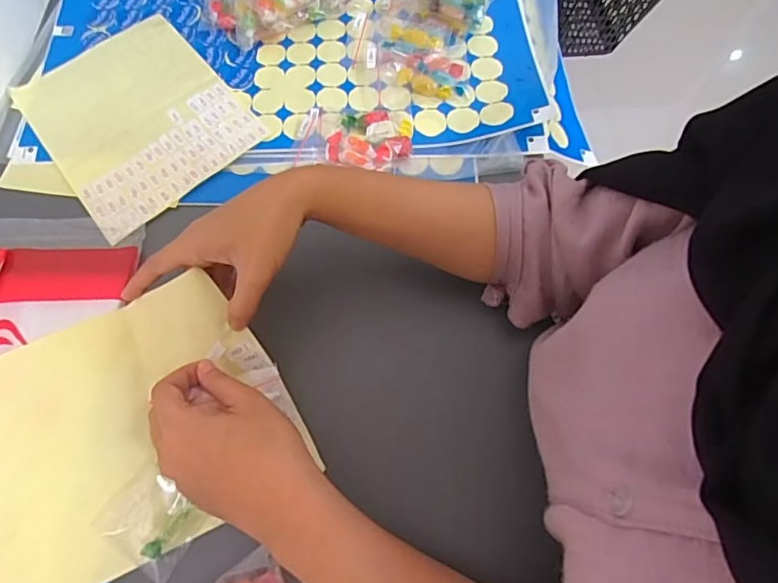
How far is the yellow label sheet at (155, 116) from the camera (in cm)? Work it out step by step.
Edges: (56, 174), (214, 70)
Real size ≈ 17.6 cm
Apparent size = √((214 - 56)² + (174 - 70)²) = 189 px
Focal length ≈ 520 px
Depth = focal length × real size / apparent size = 520 × 17.6 / 189 = 48.4 cm
